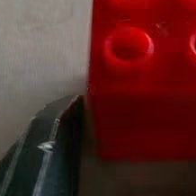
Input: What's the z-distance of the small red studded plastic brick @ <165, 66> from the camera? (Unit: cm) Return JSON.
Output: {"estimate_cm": 7.3}
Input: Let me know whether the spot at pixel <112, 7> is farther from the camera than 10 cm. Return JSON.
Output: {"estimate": false}
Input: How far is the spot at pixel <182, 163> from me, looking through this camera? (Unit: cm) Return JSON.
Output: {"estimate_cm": 9.4}
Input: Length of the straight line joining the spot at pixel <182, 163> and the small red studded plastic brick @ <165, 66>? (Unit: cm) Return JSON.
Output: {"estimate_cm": 3.3}
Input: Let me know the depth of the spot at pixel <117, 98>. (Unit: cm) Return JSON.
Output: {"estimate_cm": 7.2}
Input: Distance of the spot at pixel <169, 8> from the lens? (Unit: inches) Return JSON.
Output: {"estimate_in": 3.2}
